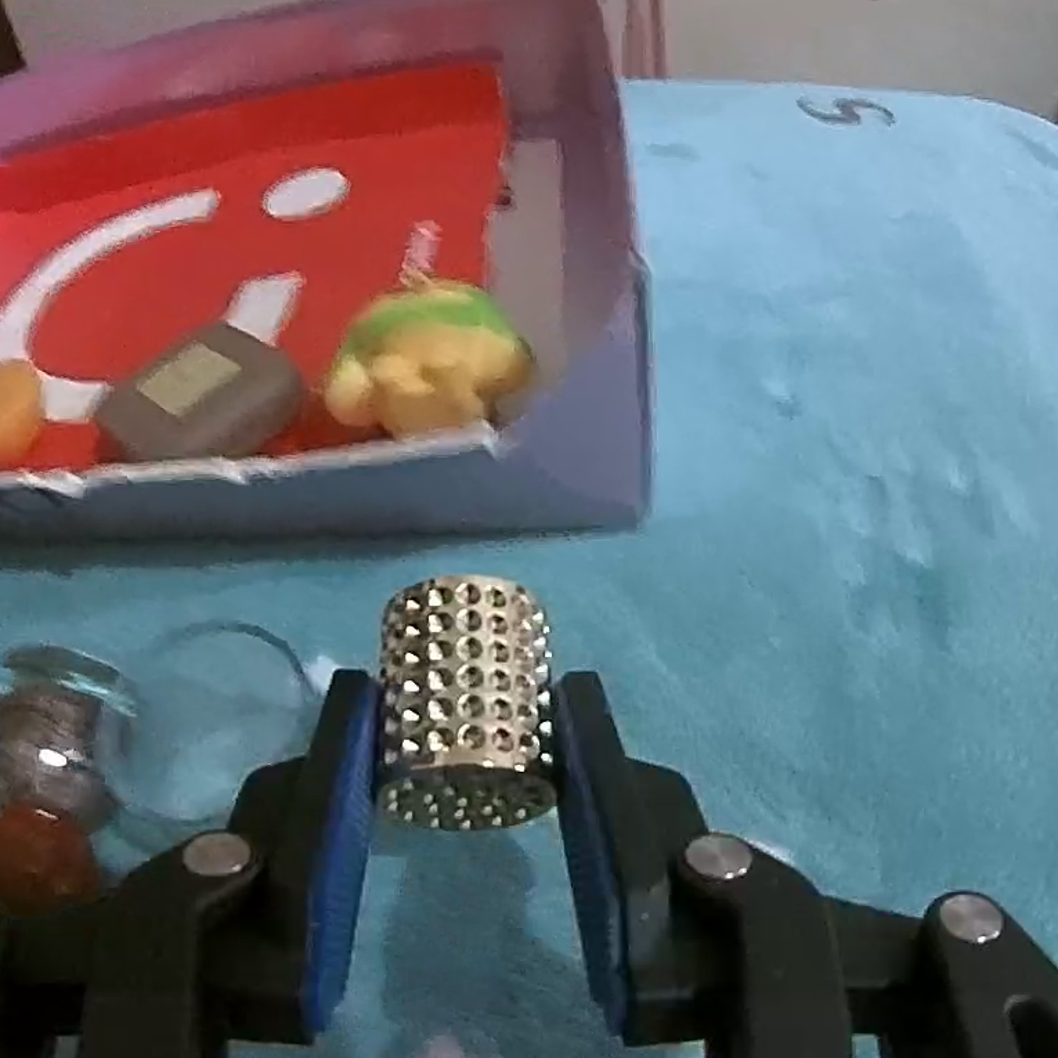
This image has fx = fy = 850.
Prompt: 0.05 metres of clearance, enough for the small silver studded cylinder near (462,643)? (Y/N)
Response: Y

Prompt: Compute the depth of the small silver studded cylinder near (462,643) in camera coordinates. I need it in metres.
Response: 0.117 metres

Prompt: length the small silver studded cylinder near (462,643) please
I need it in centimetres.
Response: 3.7 centimetres

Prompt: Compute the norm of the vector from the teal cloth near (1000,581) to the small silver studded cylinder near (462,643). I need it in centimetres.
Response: 12.3 centimetres

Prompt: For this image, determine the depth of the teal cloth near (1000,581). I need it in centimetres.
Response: 15.6 centimetres

